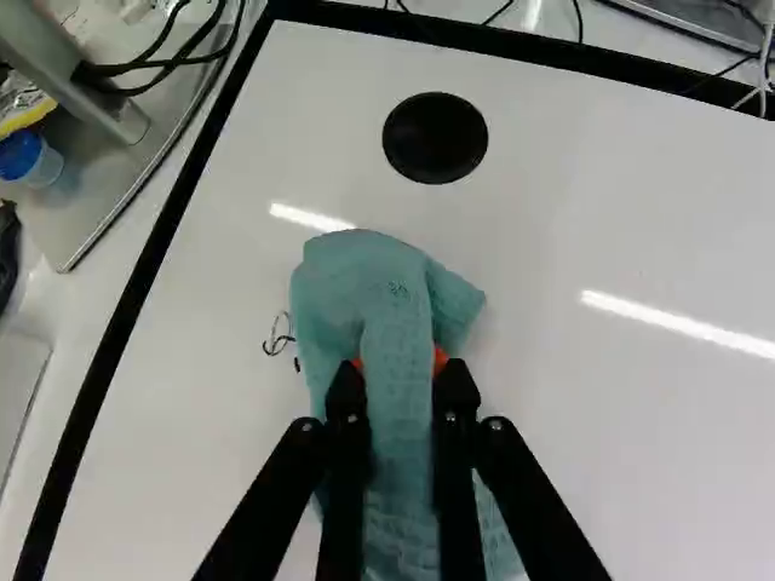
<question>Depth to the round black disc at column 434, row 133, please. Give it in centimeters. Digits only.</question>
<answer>24.7</answer>
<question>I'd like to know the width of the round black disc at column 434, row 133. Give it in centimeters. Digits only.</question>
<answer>8.9</answer>
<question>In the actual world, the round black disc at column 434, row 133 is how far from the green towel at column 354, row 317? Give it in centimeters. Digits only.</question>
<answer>19.1</answer>
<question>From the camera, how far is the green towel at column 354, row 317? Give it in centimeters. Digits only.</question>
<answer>14.4</answer>
